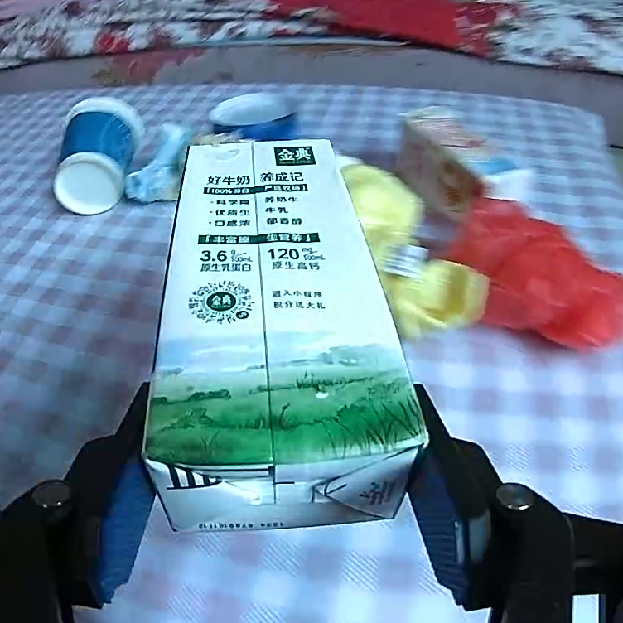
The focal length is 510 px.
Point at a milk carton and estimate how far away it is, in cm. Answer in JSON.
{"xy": [273, 309], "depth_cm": 11.3}
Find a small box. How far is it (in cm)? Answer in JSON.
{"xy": [440, 168], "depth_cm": 31.8}
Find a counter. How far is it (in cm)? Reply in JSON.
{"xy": [564, 440], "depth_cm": 18.8}
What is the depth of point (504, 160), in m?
0.29
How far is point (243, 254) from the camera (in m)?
0.13
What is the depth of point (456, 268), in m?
0.23
